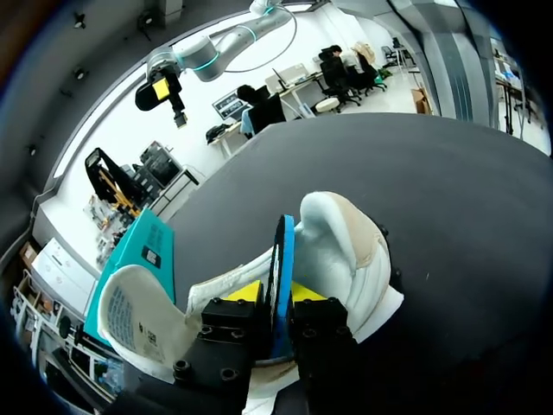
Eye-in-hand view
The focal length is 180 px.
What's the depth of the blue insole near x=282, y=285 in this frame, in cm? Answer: 8.5 cm
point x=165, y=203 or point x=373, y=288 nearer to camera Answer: point x=373, y=288
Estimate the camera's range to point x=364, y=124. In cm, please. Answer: 37.4 cm
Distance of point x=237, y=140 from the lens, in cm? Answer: 284.1 cm
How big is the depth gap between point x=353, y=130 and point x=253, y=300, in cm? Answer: 29.4 cm
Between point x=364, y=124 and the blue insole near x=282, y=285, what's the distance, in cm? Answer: 44.0 cm
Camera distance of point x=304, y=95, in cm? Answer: 313.9 cm
